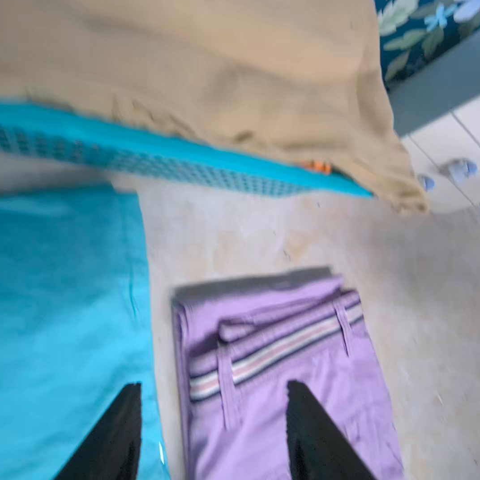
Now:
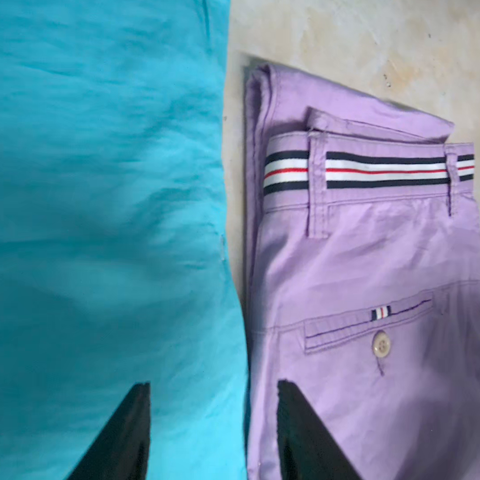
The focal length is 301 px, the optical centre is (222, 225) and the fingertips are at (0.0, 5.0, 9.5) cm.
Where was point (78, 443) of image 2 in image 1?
out of view
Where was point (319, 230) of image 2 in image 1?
[233, 421]
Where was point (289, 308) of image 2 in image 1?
out of view
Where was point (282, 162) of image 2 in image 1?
[200, 379]
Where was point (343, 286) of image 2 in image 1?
[261, 454]
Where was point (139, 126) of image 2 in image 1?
[92, 396]
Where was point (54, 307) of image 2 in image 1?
out of view
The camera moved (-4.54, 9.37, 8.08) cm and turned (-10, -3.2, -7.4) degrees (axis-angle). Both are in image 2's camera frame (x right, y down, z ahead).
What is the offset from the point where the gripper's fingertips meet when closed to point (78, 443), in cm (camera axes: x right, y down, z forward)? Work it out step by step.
Match in image 1: out of view, so can't triangulate
Depth ~ 10.7 cm
Right of the camera ~ -5.1 cm
Down from the camera ~ 7.3 cm
From the fingertips = (right, down, depth) - fingertips = (-5.1, 7.3, 10.7) - (0.0, 5.0, 9.5) = (-5.1, 2.3, 1.2) cm
Would the fingertips close on that exact spot? no
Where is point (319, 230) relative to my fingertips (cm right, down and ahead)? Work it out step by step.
Match in image 1: (233, 421)
Lens distortion: small, but non-square pixels can throw off triangulation
Depth ~ 16.8 cm
Right of the camera = (x - centre x) * depth / focal length = (319 - 222) * 16.8 / 301 = 5.4 cm
Down from the camera = (y - centre y) * depth / focal length = (230 - 225) * 16.8 / 301 = 0.3 cm
From the fingertips = (right, down, depth) - fingertips = (5.4, 0.3, 16.8) - (0.0, 5.0, 9.5) = (5.4, -4.7, 7.3) cm
Would the fingertips close on that exact spot? no
